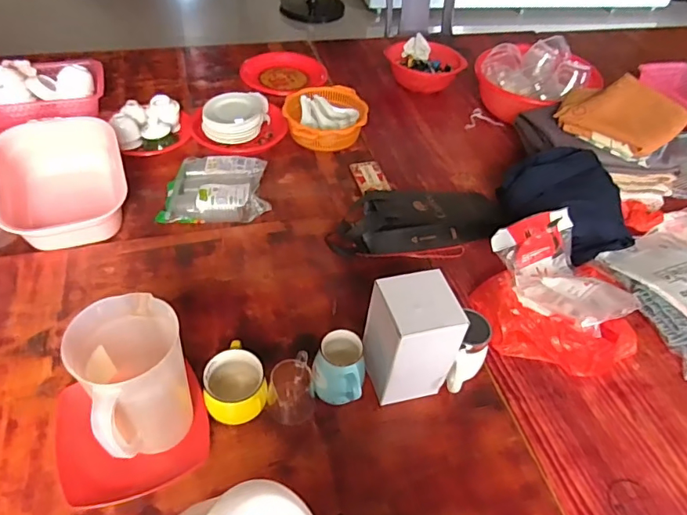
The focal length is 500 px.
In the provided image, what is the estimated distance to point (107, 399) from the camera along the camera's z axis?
56.1 cm

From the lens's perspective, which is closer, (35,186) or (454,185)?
(35,186)

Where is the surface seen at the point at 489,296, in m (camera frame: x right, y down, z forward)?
(0.267, 0.071, 0.914)

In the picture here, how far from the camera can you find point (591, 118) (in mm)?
1160

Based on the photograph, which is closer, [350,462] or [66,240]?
[350,462]

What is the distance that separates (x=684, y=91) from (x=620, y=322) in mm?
1096

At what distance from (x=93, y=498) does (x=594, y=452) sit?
2.450 feet

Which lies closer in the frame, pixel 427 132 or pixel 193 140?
pixel 193 140

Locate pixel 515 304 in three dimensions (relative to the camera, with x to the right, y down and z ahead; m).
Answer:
(0.310, 0.084, 0.909)

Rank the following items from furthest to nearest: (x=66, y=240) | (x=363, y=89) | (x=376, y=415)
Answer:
(x=363, y=89)
(x=66, y=240)
(x=376, y=415)

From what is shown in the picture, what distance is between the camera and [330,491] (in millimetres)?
713

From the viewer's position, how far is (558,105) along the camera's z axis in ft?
4.106

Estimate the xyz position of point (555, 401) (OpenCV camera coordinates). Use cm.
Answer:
(35.3, 24.2, 84.0)

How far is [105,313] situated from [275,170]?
0.676m

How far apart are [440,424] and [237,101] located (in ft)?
3.006

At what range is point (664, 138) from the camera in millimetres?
1128

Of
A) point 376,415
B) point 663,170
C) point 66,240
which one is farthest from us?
point 663,170

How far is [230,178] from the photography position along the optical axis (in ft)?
3.570

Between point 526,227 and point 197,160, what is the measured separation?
2.414ft

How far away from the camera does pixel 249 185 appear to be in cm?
107.9

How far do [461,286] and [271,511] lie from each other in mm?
753

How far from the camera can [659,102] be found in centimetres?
117.4

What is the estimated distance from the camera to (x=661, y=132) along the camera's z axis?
113.7cm
